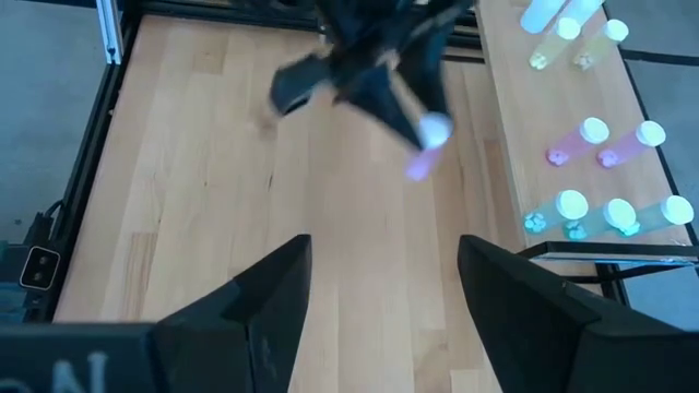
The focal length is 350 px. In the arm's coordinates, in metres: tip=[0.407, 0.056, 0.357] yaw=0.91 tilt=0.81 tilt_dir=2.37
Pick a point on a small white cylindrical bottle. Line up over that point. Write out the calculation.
Small white cylindrical bottle: at (564, 33)
Where the gripper would land: (323, 332)
Offset right in the picture ≈ 0.255 m
Offset up in the picture ≈ 0.307 m
Picture right, in the arm's axes = (cos(yaw), sin(yaw)) = (cos(0.91), sin(0.91)) = (0.614, 0.790)
Picture up, in the arm's axes = (-sin(yaw), cos(yaw)) = (-0.790, 0.614)
Move = offset right · picture right + offset up · picture up = 0.255 · (0.614, 0.790) + 0.307 · (-0.790, 0.614) = (-0.086, 0.390) m
New position = tip + move = (0.407, 0.056) + (-0.086, 0.390) = (0.321, 0.446) m
Distance to move = √((-0.086)² + 0.390²) = 0.399 m
Lined up already (within 0.02 m)? 0.399 ≥ 0.02, so no
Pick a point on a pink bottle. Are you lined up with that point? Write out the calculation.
Pink bottle: at (647, 138)
Where the gripper would land: (323, 332)
Offset right in the picture ≈ 0.313 m
Offset up in the picture ≈ 0.172 m
Picture right, in the arm's axes = (cos(yaw), sin(yaw)) = (cos(0.91), sin(0.91)) = (0.614, 0.790)
Picture up, in the arm's axes = (-sin(yaw), cos(yaw)) = (-0.790, 0.614)
Move = offset right · picture right + offset up · picture up = 0.313 · (0.614, 0.790) + 0.172 · (-0.790, 0.614) = (0.056, 0.353) m
New position = tip + move = (0.407, 0.056) + (0.056, 0.353) = (0.463, 0.409) m
Distance to move = √(0.056² + 0.353²) = 0.357 m
Lined up (within 0.02 m)? 0.357 ≥ 0.02, so no
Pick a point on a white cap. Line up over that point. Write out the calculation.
White cap: at (571, 202)
Where the gripper would land: (323, 332)
Offset right in the picture ≈ 0.209 m
Offset up in the picture ≈ 0.096 m
Picture right, in the arm's axes = (cos(yaw), sin(yaw)) = (cos(0.91), sin(0.91)) = (0.614, 0.790)
Picture up, in the arm's axes = (-sin(yaw), cos(yaw)) = (-0.790, 0.614)
Move = offset right · picture right + offset up · picture up = 0.209 · (0.614, 0.790) + 0.096 · (-0.790, 0.614) = (0.052, 0.224) m
New position = tip + move = (0.407, 0.056) + (0.052, 0.224) = (0.459, 0.280) m
Distance to move = √(0.052² + 0.224²) = 0.230 m
Lined up already (within 0.02 m)? 0.230 ≥ 0.02, so no
